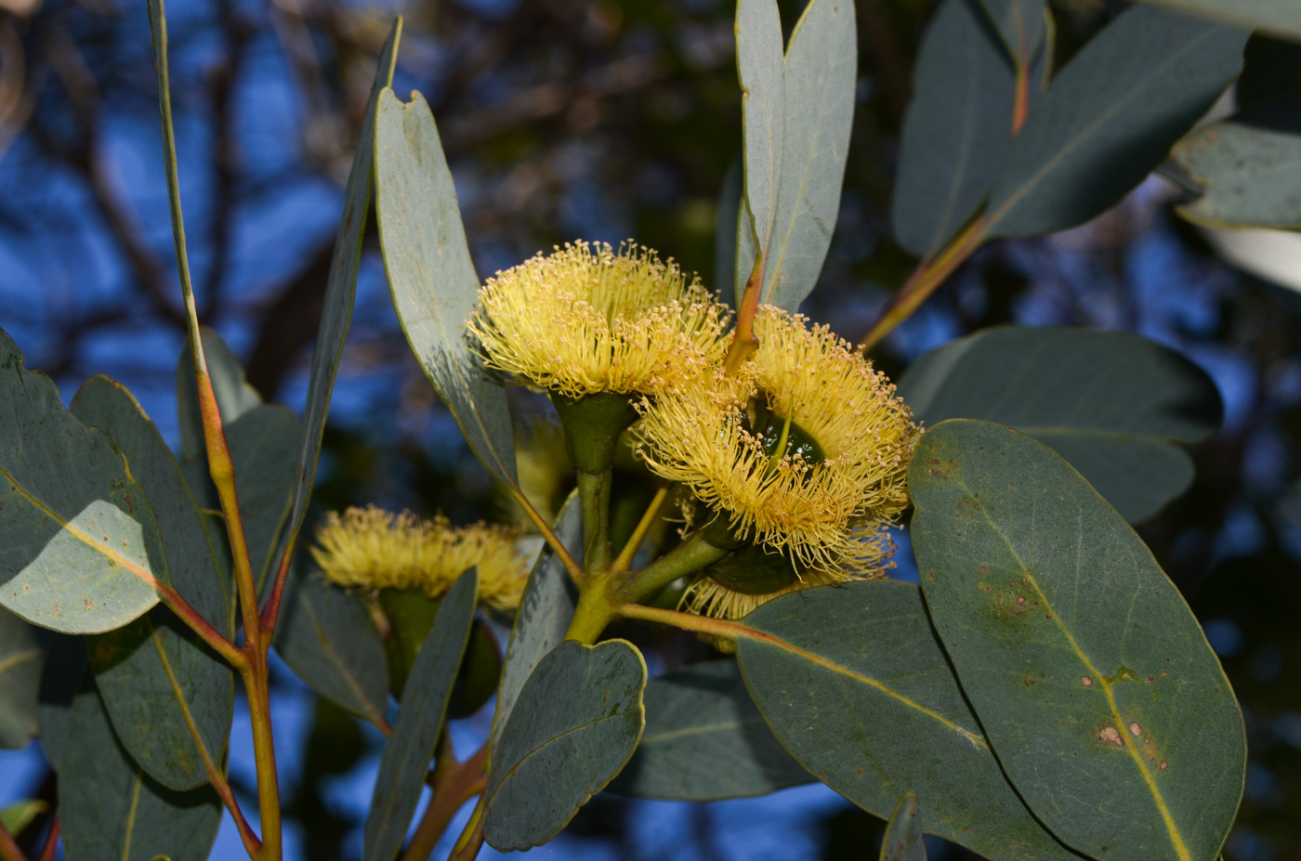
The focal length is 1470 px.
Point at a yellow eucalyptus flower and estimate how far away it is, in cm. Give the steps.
Position in the image: (791, 449)
Edge pixels: (682, 379), (893, 519)
Apparent size = sqrt((893 - 682)^2 + (519 - 379)^2) = 253 px
Real size ≈ 4.0 cm
Depth = focal length * real size / apparent size = 1470 * 4.0 / 253 = 23.2 cm
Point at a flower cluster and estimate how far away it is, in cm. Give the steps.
Position in the image: (715, 415)
Edge pixels: (519, 267), (890, 544)
Apparent size = sqrt((890 - 519)^2 + (544 - 267)^2) = 463 px
Real size ≈ 7.4 cm
Depth = focal length * real size / apparent size = 1470 * 7.4 / 463 = 23.5 cm
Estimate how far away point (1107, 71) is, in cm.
29.7
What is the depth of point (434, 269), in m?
0.24
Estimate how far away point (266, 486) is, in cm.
29.3
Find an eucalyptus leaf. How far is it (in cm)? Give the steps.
Position in the image: (338, 286)
Edge pixels: (292, 536), (397, 21)
Apparent size = sqrt((397 - 292)^2 + (536 - 21)^2) = 526 px
Real size ≈ 8.2 cm
Depth = focal length * real size / apparent size = 1470 * 8.2 / 526 = 22.9 cm
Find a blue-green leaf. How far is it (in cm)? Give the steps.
Position in the image: (158, 642)
Edge pixels: (119, 384), (185, 786)
Apparent size = sqrt((185 - 119)^2 + (786 - 384)^2) = 407 px
Real size ≈ 6.9 cm
Depth = focal length * real size / apparent size = 1470 * 6.9 / 407 = 24.9 cm
